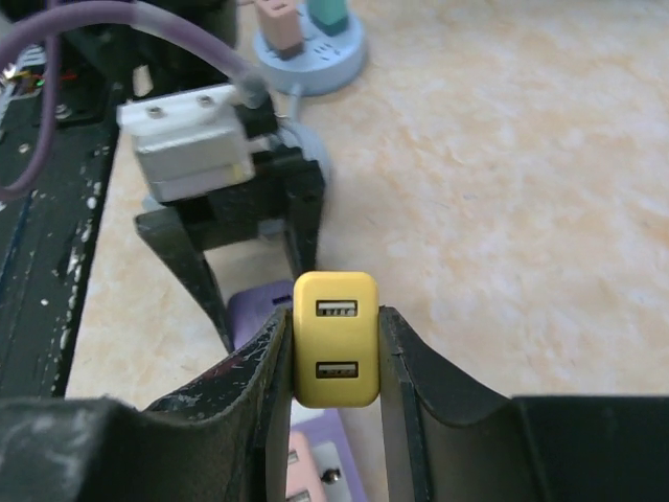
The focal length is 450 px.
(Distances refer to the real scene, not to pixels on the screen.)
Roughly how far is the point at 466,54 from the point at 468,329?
0.291m

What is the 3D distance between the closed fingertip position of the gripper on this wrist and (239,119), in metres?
0.089

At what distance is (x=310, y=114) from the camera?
0.432 m

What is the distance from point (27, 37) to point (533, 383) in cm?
31.7

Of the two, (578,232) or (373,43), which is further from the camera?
(373,43)

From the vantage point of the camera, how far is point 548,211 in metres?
0.349

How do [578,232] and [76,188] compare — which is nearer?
[578,232]

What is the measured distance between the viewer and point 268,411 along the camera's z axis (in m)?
0.086

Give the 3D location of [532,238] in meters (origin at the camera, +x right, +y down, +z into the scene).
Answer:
(0.152, -0.009, 0.339)

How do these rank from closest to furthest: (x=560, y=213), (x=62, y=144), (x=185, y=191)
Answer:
1. (x=185, y=191)
2. (x=560, y=213)
3. (x=62, y=144)

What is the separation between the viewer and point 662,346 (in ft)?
0.947

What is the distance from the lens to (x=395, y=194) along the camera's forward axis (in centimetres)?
37.4

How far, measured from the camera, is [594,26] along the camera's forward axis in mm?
452

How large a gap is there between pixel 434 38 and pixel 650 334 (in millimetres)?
347

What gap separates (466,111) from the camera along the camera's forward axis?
1.352 feet

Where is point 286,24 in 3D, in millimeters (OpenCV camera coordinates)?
(-42, -202, 406)

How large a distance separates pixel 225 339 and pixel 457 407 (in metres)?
0.239

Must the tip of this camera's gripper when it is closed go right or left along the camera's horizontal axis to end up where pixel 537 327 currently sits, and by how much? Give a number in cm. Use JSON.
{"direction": "right", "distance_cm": 13.8}

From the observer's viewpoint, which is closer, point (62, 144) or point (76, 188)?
point (76, 188)

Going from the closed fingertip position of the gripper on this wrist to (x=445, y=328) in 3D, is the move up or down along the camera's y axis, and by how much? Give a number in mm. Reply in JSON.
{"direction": "down", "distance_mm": 33}

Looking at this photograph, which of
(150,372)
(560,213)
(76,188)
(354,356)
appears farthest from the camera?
(76,188)

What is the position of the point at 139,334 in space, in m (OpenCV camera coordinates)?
(-0.143, 0.061, 0.338)

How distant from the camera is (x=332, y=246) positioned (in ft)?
1.168

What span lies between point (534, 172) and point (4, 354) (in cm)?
43.5

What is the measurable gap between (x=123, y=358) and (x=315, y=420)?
0.157 meters

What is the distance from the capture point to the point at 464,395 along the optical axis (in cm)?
7.6

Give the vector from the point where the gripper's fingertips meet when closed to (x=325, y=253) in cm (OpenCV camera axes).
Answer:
(-0.9, -1.9, 20.5)
